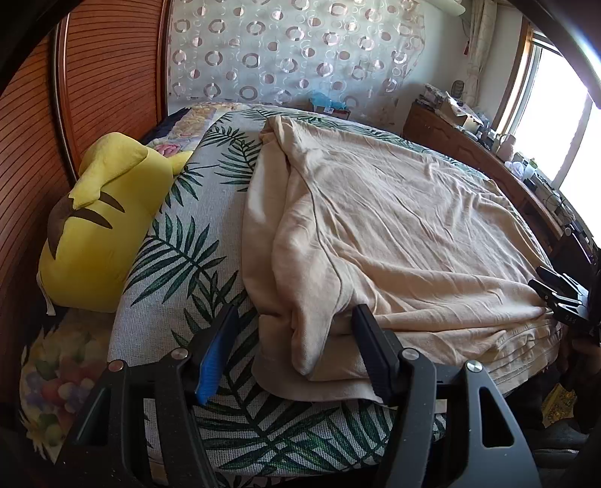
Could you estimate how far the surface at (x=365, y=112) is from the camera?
The camera is 69.8 inches from the surface at (x=365, y=112).
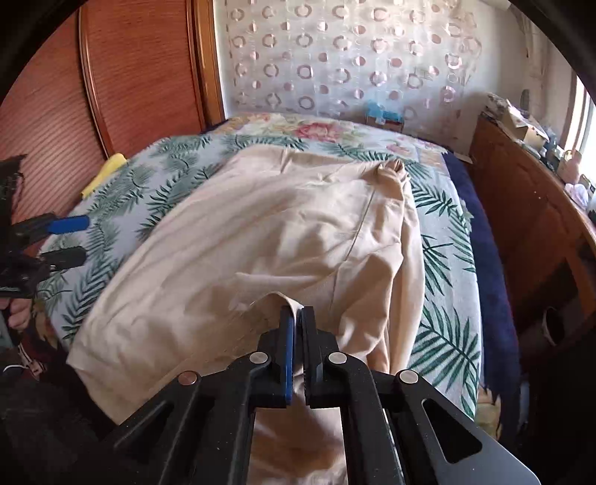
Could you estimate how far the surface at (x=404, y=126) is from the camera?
The camera is 61.8 inches from the surface at (x=404, y=126).
